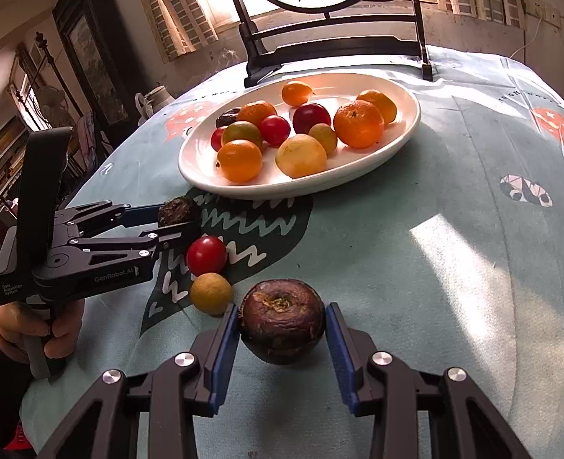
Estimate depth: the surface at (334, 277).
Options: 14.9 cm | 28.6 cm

14.9 cm

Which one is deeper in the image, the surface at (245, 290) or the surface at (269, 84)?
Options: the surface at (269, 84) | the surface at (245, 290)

the surface at (269, 84)

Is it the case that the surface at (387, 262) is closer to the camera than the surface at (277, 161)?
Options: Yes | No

Yes

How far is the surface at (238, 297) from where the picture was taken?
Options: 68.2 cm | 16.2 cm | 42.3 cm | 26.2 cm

16.2 cm

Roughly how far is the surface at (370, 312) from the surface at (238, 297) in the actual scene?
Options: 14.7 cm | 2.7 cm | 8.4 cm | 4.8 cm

8.4 cm

